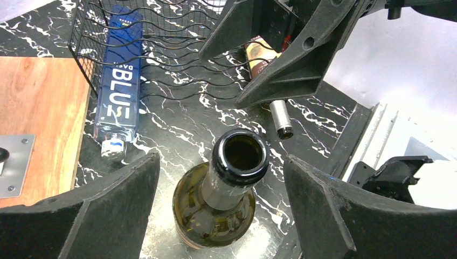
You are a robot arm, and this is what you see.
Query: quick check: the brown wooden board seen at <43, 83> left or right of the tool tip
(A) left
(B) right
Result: A
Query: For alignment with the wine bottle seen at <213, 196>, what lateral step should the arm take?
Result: Left by 0.4 cm
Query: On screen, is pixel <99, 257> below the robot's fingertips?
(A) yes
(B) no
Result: A
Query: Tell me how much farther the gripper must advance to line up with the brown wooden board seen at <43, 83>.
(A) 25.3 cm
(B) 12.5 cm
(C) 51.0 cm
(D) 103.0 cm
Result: A
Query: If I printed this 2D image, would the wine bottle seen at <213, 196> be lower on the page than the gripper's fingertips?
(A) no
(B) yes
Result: B
